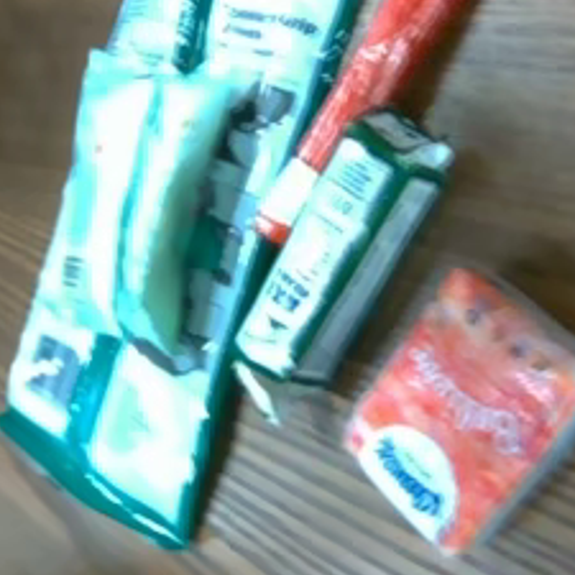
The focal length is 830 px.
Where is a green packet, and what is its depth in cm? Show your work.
Location: (379, 185)
Edge pixels: (258, 402), (413, 126)
Size in the image = √((413 - 258)² + (402 - 126)²) = 317 px
True size ≈ 11.1 cm
Depth = focal length · true size / size in the image = 830 · 11.1 / 317 = 29.1 cm
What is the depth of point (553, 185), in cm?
26.2
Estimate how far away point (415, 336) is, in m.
0.261
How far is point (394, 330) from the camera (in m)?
0.297
